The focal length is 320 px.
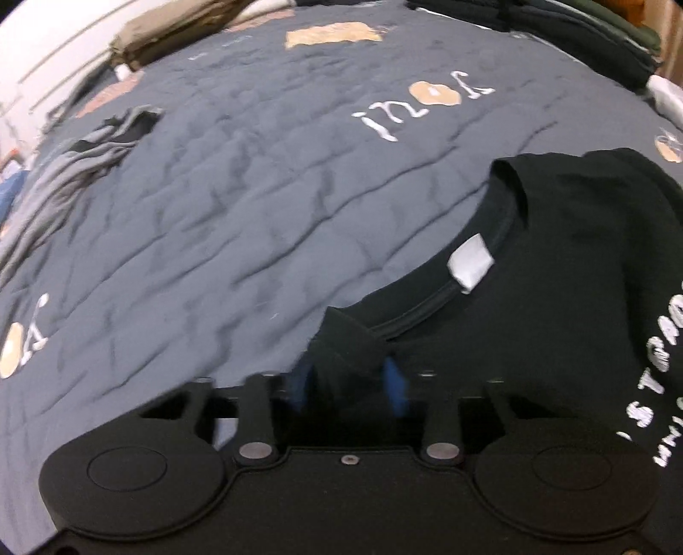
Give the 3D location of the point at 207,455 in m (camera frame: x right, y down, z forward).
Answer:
(-0.029, 0.035, 0.053)

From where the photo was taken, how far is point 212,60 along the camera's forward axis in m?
0.537

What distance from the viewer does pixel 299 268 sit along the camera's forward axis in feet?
0.647

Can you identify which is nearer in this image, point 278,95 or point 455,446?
point 455,446

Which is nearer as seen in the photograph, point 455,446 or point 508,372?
point 455,446

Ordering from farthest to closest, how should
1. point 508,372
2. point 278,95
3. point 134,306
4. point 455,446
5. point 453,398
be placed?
point 278,95
point 134,306
point 508,372
point 453,398
point 455,446

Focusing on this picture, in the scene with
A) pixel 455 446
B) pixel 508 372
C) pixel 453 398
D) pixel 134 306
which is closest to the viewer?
pixel 455 446

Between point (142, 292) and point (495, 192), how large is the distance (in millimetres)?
264

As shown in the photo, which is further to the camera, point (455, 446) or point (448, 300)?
point (448, 300)

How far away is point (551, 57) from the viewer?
402 mm

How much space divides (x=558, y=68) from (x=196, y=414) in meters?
0.639

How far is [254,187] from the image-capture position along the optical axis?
0.814ft

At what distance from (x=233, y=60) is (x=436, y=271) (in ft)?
2.029

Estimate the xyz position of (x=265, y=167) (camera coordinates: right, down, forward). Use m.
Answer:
(-0.074, -0.100, 0.262)

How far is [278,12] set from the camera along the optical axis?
80.8 centimetres

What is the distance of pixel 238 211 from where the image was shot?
0.234 m

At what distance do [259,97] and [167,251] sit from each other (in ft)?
0.842

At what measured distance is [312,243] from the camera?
20.8 cm

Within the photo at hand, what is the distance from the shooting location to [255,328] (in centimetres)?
17.7

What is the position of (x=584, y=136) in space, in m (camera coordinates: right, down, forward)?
(0.268, -0.166, 0.265)

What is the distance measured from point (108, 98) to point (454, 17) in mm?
995

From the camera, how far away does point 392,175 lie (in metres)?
0.237

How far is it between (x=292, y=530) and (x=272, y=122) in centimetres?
35.2
